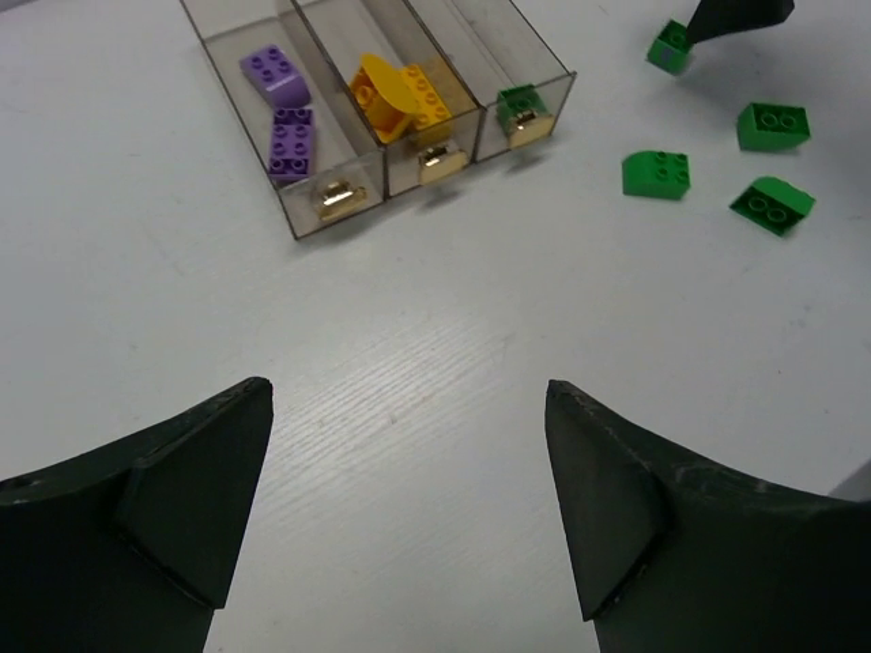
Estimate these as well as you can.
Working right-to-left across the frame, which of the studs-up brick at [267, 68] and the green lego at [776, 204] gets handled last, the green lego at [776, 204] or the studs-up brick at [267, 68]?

The studs-up brick

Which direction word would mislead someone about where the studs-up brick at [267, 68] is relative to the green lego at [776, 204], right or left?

Right

